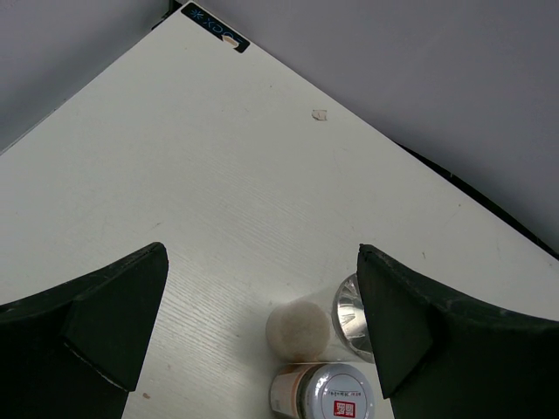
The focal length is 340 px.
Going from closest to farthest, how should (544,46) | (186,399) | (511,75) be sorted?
(186,399) → (544,46) → (511,75)

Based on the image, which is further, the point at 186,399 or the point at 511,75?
the point at 511,75

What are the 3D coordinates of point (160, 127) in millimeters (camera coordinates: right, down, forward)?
(-140, -106, 426)

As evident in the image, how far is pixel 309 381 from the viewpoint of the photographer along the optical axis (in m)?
0.288

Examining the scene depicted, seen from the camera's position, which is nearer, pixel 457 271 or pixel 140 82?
pixel 140 82

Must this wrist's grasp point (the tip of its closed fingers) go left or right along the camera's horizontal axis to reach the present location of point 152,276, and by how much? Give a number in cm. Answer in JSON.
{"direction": "left", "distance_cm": 4.1}

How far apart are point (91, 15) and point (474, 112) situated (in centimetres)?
55.4

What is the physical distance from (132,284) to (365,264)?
8.6cm

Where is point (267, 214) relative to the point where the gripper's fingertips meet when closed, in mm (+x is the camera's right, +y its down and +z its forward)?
(-1, -15, 286)

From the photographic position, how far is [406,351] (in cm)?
9.3

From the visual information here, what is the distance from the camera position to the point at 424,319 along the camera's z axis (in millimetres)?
82

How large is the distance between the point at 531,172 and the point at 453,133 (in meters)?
0.148

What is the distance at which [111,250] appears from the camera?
1.145 ft

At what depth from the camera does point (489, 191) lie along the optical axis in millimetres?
640

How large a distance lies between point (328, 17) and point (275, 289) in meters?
0.389

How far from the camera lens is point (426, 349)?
3.18 inches

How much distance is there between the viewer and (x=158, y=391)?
0.317 m

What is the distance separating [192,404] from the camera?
32.3 centimetres

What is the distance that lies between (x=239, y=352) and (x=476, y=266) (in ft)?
1.343

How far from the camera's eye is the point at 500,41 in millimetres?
442

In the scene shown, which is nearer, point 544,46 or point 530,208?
point 544,46

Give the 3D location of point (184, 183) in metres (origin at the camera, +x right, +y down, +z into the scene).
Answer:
(-0.105, -0.035, 0.409)

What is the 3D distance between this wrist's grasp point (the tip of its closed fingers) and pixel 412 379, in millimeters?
78

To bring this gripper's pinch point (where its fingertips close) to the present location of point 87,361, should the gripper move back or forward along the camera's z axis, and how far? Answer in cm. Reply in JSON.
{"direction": "back", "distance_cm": 6.3}

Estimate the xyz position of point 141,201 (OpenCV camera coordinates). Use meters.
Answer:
(-0.147, -0.013, 0.381)

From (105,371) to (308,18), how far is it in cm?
53.2

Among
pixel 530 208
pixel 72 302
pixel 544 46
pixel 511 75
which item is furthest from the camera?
pixel 530 208
